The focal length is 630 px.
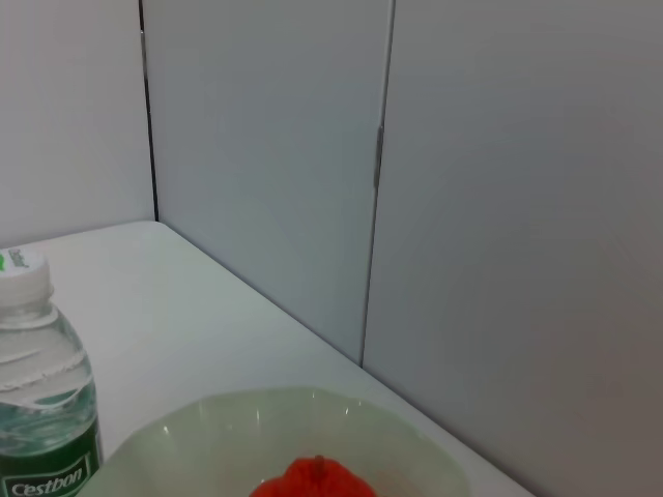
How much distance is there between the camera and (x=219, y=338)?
58.0cm

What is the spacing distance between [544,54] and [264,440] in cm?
29.0

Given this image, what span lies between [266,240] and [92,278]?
19.8 cm

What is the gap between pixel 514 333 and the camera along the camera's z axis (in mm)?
405

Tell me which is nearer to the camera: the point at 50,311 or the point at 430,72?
the point at 50,311

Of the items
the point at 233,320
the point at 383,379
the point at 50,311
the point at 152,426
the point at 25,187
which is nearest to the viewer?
the point at 50,311

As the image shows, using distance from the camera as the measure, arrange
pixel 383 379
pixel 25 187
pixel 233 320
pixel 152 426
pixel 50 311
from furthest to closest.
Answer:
pixel 25 187 → pixel 233 320 → pixel 383 379 → pixel 152 426 → pixel 50 311

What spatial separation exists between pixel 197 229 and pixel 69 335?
0.42 meters

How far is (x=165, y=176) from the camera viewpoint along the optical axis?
78.0 cm

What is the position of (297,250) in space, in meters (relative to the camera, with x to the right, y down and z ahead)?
(-0.038, 0.000, 0.584)

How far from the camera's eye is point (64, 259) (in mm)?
707

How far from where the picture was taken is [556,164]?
0.35 metres

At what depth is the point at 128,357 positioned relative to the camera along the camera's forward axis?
0.55 meters

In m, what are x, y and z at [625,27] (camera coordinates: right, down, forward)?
(0.138, -0.107, 0.305)

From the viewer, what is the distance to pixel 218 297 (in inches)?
25.54

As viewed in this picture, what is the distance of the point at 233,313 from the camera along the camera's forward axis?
623mm

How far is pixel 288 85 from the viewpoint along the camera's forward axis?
0.53 m

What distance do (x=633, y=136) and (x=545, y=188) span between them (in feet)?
0.19

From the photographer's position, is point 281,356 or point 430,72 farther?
point 281,356

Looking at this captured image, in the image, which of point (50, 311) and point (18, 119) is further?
point (18, 119)

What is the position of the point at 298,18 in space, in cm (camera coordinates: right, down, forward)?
(-3.1, -18.4, 49.9)

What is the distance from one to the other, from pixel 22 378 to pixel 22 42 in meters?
0.47

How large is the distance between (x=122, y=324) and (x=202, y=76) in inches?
10.29
